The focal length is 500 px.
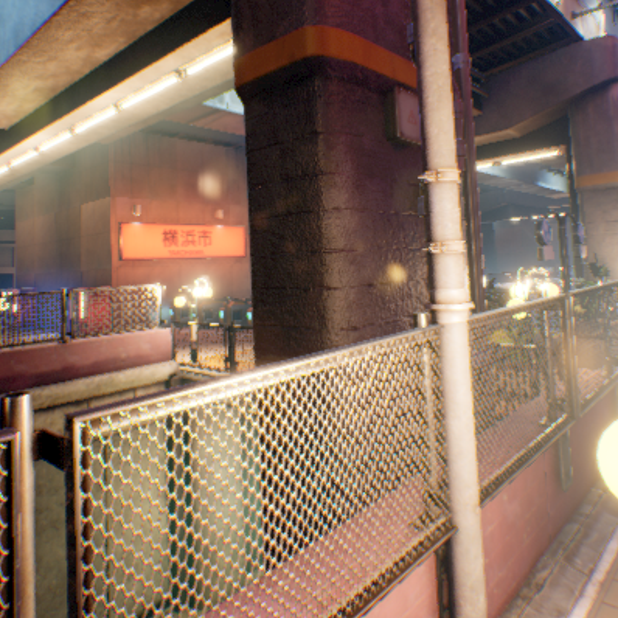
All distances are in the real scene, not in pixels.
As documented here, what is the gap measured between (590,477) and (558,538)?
1272mm

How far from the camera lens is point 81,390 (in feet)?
39.5

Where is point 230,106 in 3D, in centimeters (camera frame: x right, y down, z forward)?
(-258, -672, 1554)

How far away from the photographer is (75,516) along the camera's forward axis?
1477 mm

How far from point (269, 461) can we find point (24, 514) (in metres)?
4.48

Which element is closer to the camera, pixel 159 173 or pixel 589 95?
pixel 589 95

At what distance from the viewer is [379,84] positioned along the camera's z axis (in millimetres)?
5336

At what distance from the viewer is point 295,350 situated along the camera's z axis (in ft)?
17.8

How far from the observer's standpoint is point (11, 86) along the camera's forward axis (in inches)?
416

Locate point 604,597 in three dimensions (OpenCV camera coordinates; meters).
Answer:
(2.28, 2.16, 4.17)

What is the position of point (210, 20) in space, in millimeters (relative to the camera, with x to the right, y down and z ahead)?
(-1534, -4487, 7146)

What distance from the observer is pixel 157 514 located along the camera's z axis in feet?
45.7

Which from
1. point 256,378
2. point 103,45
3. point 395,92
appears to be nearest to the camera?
point 256,378

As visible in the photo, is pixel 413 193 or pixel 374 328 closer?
pixel 374 328

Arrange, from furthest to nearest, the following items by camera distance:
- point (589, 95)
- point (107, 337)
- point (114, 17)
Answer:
point (589, 95), point (107, 337), point (114, 17)

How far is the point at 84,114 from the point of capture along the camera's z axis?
35.7ft

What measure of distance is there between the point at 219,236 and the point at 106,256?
5505 mm

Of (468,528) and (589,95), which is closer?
(468,528)

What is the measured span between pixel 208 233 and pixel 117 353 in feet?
39.7

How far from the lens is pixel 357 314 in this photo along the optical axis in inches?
204

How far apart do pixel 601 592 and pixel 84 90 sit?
11.7 m

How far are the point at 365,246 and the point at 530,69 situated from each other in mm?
14380

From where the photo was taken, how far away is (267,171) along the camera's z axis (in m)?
5.45
